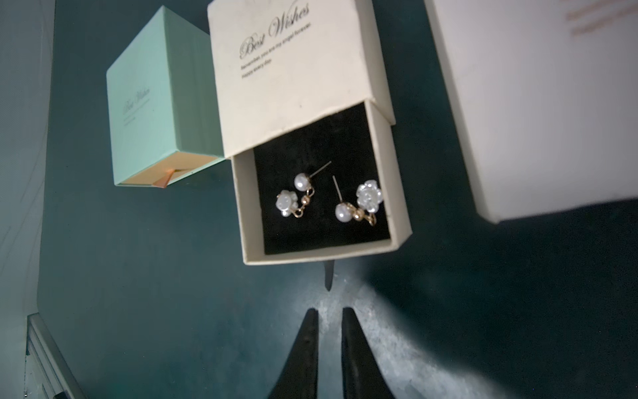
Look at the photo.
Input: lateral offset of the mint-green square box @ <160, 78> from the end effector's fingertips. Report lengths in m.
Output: 0.113 metres left
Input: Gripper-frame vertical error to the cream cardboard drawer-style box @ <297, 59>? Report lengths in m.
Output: 0.095 metres up
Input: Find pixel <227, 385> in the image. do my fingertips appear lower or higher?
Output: higher
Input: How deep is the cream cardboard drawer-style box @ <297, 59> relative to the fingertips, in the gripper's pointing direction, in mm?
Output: 49 millimetres
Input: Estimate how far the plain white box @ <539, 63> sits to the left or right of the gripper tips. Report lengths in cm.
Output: 5.3 centimetres right
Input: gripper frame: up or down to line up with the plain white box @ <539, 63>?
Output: up
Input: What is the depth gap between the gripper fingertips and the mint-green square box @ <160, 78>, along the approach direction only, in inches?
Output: 4.1 inches
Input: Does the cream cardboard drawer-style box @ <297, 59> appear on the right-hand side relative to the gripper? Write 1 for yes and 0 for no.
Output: 0
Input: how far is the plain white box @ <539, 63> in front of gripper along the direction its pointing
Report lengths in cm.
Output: 0.6 centimetres
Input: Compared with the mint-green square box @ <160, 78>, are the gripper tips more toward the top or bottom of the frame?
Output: bottom
